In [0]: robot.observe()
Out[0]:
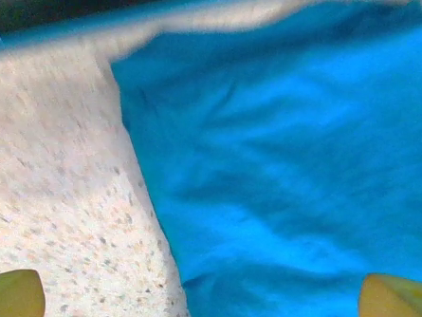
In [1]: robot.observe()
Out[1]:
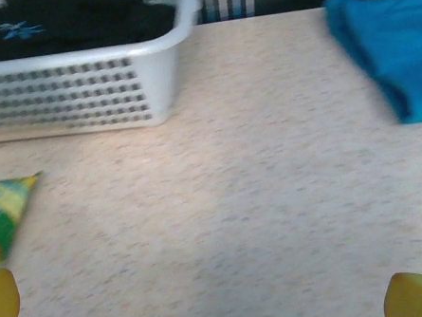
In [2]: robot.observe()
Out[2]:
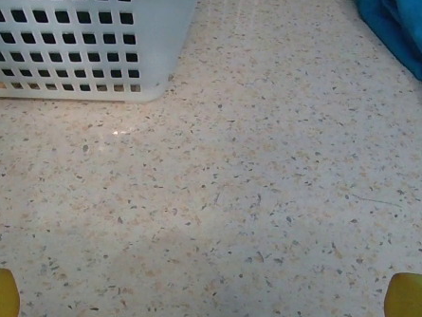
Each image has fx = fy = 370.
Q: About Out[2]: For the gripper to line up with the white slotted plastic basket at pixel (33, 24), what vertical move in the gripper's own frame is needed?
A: Offset is 4.8 centimeters up.
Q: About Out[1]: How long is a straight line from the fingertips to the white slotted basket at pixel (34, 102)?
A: The fingertips are 27.3 centimeters from the white slotted basket at pixel (34, 102).
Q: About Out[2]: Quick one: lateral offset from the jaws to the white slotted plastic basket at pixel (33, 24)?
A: Should be 8.4 centimeters left.
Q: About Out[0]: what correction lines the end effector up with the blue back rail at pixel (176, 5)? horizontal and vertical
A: About 2.0 centimeters left and 4.8 centimeters up.
